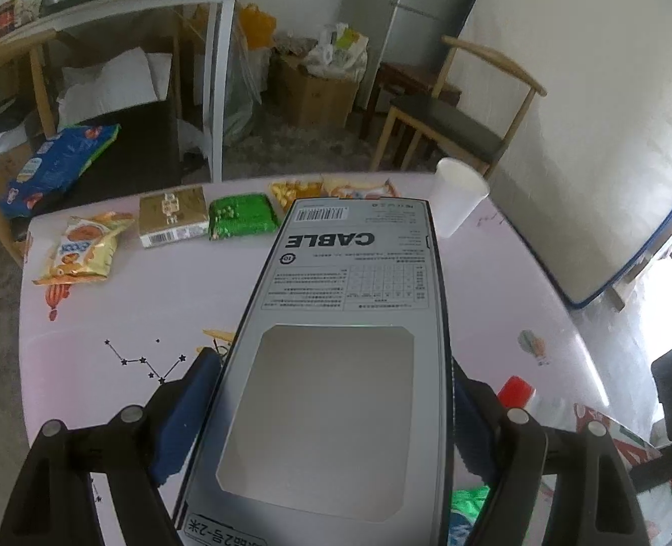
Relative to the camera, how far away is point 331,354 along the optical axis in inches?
3.71

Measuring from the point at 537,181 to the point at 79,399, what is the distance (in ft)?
5.379

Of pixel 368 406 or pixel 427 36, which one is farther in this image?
pixel 427 36

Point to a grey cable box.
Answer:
[345,337]

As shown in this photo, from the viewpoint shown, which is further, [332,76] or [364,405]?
[332,76]

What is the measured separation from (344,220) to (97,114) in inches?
51.63

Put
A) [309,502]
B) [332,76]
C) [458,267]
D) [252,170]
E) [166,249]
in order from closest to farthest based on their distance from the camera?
[309,502], [166,249], [458,267], [252,170], [332,76]

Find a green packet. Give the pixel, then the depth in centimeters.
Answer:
[242,216], 30.3 centimeters

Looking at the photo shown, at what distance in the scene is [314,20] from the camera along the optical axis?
1535 mm

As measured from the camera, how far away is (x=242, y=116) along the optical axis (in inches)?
48.87

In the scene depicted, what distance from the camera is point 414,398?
0.080m

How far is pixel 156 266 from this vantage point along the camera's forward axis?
264mm

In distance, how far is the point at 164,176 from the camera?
43.4 centimetres

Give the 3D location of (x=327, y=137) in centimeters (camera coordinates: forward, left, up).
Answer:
(145.0, 3.7, 68.0)

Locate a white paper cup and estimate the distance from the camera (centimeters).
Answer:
(459, 195), 34.6 centimeters

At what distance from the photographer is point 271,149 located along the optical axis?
50.45 inches

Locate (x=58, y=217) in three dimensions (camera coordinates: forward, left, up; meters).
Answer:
(0.272, 0.354, 0.072)

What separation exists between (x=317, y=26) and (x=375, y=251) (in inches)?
86.36

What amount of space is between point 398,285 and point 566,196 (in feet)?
4.759

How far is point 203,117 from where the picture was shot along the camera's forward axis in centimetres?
121.5
